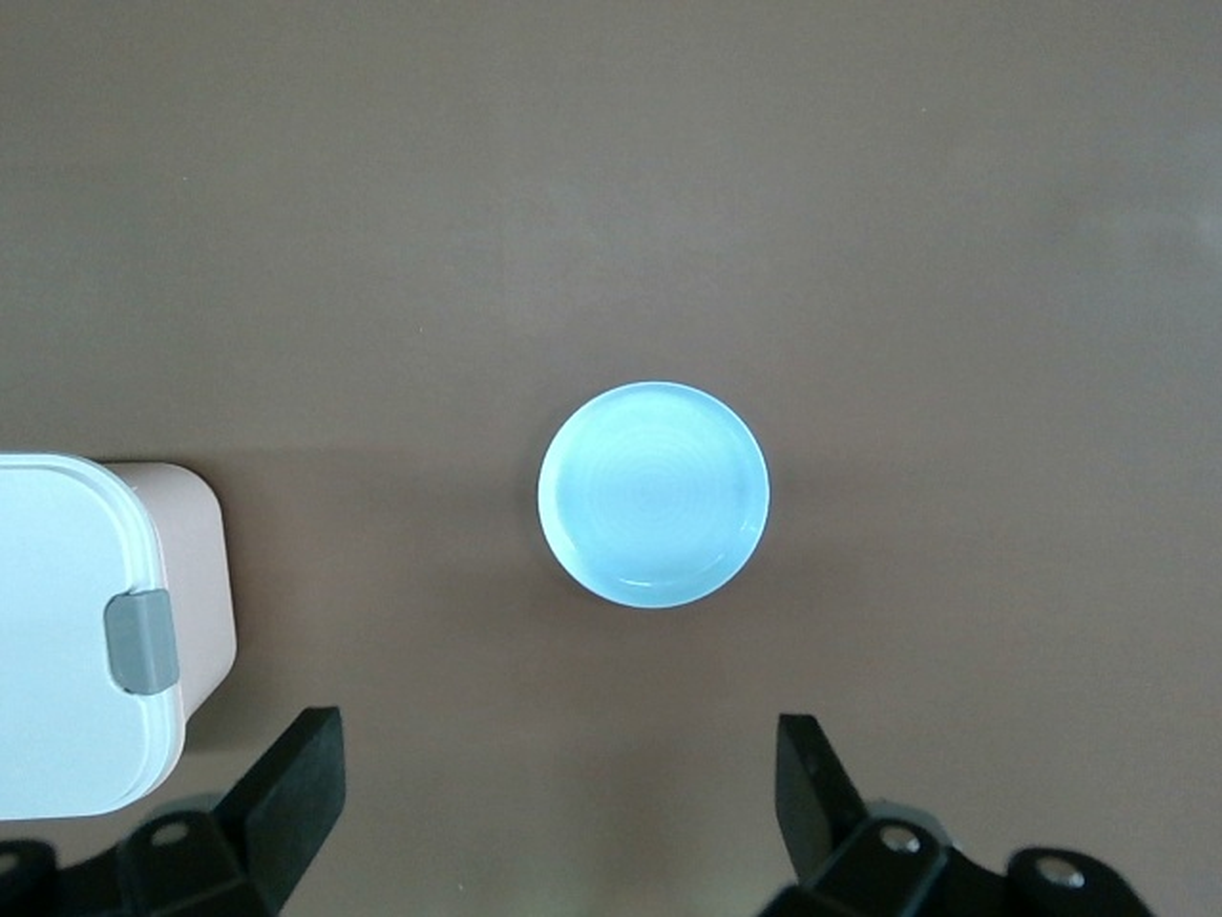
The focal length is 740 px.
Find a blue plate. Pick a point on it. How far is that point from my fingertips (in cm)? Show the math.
Where the fingertips would meet: pixel (567, 730), depth ≈ 16.4 cm
Blue plate: pixel (655, 472), depth ≈ 60.2 cm
Forward = object depth - fingertip depth = 60.2 - 16.4 = 43.8 cm
Right of the fingertips ≈ 4.3 cm
Down from the fingertips ≈ -5.1 cm
Total distance = √(forward² + right² + down²) = √(43.8² + 4.3² + (-5.1)²) = 44.3 cm
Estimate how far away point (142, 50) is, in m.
0.558
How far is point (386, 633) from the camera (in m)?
0.626
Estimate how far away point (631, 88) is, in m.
0.568
